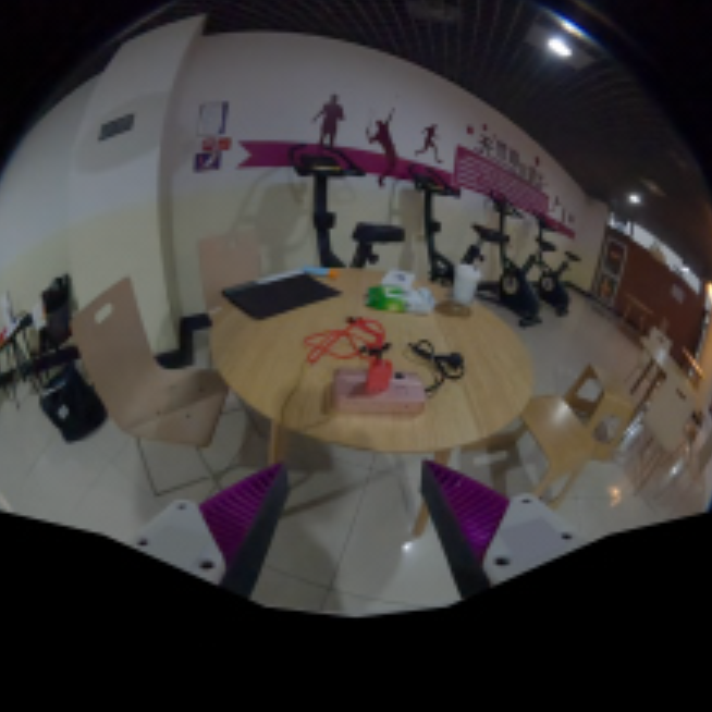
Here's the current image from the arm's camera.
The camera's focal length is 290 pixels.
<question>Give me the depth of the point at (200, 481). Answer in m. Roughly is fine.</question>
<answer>1.05 meters</answer>
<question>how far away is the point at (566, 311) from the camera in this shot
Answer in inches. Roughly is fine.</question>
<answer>148 inches</answer>
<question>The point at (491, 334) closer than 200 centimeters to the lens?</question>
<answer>yes</answer>
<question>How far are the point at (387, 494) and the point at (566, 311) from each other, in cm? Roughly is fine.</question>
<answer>445 centimeters</answer>
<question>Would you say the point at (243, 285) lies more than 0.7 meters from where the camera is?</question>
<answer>yes</answer>
